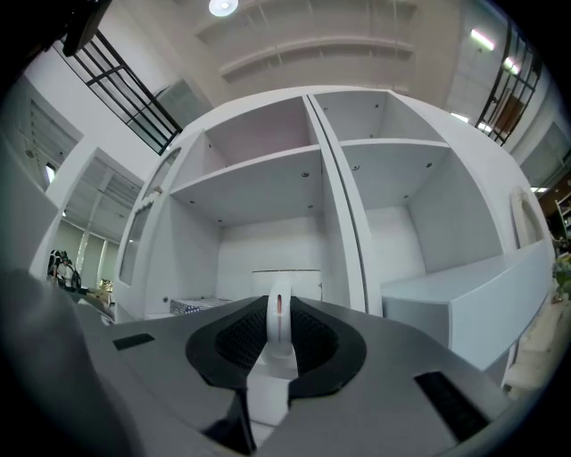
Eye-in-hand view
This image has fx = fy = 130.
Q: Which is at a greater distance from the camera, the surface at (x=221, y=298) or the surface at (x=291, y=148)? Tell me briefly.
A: The surface at (x=291, y=148) is deeper.
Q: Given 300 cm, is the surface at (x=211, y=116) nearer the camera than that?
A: Yes
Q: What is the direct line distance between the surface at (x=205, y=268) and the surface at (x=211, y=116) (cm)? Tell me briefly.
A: Approximately 196.9 cm.
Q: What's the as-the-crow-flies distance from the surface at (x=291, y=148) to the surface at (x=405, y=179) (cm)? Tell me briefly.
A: Roughly 44.9 cm.
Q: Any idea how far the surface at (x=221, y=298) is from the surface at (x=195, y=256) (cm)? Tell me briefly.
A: 16.8 cm or so.
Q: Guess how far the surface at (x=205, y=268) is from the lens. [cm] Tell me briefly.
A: The camera is 40.1 cm from the surface at (x=205, y=268).
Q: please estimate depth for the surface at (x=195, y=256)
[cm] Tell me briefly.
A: It's roughly 37.0 cm from the lens.
